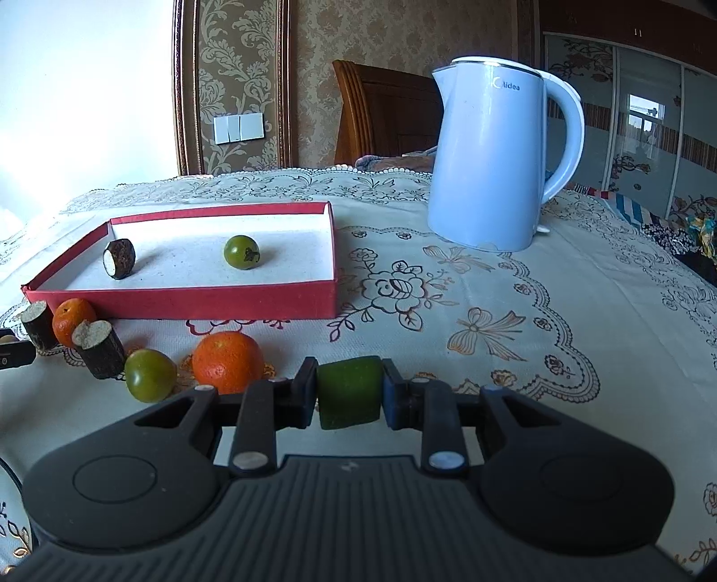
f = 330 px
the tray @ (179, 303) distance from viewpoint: 23 cm.
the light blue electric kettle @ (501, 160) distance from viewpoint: 33 cm.
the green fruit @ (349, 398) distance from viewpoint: 12 cm.
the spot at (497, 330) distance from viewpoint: 24 cm.
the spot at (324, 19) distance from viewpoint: 100 cm.
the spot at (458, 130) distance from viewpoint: 35 cm.
